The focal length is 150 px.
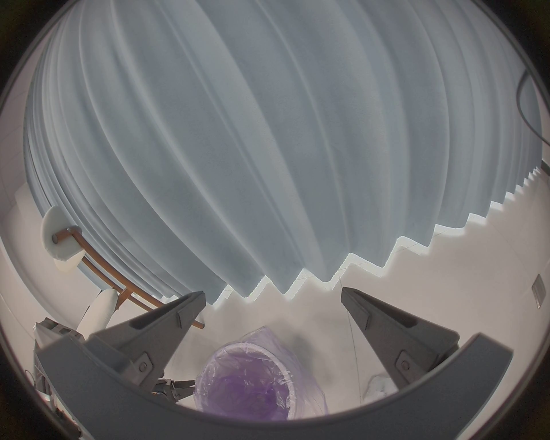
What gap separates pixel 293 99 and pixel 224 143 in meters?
0.176

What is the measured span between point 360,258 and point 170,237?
2.480 ft

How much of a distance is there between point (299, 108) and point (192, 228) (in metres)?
0.435

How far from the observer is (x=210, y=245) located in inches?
18.67

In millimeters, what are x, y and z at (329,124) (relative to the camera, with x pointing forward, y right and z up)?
(278, 121, 208)

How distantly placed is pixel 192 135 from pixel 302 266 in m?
0.556

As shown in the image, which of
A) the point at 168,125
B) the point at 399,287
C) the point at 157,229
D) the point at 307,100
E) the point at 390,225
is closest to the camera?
the point at 168,125

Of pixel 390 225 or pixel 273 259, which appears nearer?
pixel 390 225

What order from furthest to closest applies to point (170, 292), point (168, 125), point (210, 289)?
point (170, 292)
point (210, 289)
point (168, 125)

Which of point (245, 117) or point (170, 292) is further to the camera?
point (170, 292)

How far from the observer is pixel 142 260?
0.526m

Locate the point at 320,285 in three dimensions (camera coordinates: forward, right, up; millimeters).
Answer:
(543, 181, -259)

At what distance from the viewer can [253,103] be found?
0.669 ft

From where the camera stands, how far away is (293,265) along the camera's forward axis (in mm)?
533

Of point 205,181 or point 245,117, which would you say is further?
point 205,181

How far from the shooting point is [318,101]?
25.5cm

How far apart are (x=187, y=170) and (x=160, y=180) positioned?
15.4cm

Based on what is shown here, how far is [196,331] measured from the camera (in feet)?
1.858

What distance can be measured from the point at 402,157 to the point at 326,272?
407 millimetres

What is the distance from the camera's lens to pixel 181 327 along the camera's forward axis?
0.060 metres

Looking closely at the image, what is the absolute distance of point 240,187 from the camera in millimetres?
350

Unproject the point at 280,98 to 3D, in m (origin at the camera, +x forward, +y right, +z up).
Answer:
(0.229, 0.012, 0.225)

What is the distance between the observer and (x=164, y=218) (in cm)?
37.4
